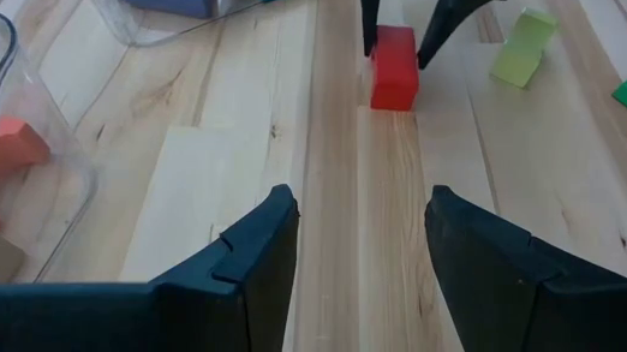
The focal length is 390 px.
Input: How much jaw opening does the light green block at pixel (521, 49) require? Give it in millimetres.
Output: 29mm
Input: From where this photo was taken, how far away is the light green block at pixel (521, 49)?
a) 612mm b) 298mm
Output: b
